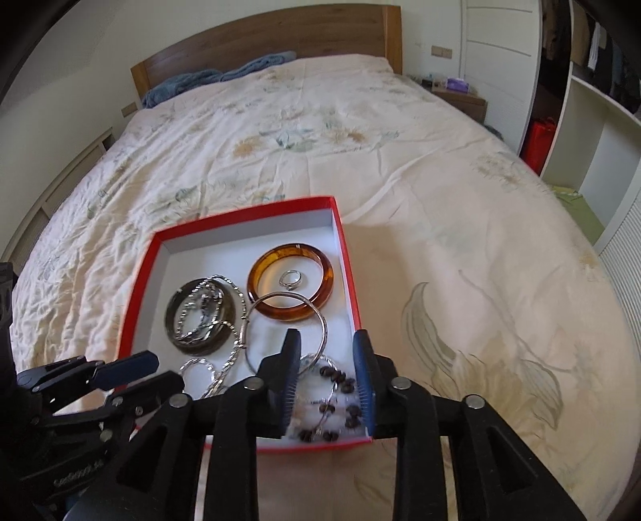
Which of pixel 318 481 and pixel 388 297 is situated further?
pixel 388 297

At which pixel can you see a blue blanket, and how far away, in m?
(216, 78), 0.959 m

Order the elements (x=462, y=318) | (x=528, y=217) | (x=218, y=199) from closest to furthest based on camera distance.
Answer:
(x=462, y=318)
(x=528, y=217)
(x=218, y=199)

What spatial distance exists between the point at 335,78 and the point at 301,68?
21.8 cm

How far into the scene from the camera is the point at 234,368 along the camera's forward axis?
178 millimetres

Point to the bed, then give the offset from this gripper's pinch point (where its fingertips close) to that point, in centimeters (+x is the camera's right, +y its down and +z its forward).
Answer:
(360, 120), offset (7.1, -35.5, 31.3)

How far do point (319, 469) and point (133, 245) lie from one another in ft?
1.24

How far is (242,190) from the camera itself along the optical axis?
30.7 centimetres

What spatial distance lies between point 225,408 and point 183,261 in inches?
9.12

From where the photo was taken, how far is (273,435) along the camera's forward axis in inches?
2.43

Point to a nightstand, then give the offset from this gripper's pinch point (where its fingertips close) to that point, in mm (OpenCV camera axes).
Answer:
(457,93), offset (790, -1120, 912)

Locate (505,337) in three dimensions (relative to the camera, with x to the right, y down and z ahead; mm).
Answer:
(147, 52, 159)

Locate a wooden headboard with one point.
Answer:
(280, 40)

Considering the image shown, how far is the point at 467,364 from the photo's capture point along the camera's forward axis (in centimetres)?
15.6

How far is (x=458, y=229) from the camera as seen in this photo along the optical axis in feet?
0.74

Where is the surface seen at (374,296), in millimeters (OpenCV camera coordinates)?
(40, 19, 203)

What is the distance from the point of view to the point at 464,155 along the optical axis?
31.7 centimetres

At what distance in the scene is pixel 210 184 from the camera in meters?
0.33

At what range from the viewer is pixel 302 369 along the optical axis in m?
0.17

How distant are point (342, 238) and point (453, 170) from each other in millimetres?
215

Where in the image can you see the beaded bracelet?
(337, 384)

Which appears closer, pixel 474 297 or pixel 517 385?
pixel 517 385

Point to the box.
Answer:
(240, 213)
